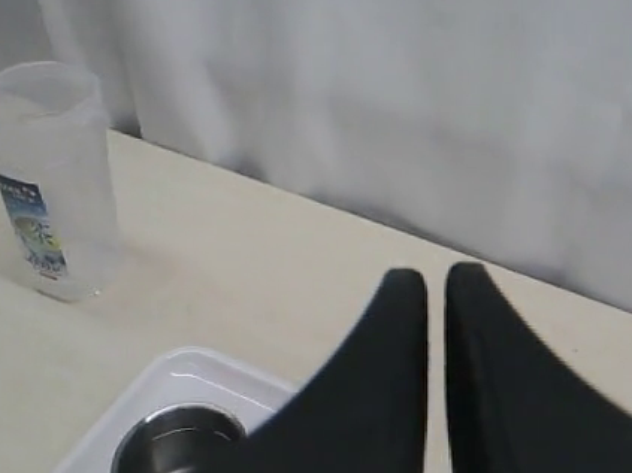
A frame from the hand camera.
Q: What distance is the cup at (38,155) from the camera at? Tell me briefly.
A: Somewhere near 49.5 centimetres.
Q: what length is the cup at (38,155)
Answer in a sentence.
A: I'd put the cup at (38,155) at 18.4 centimetres.
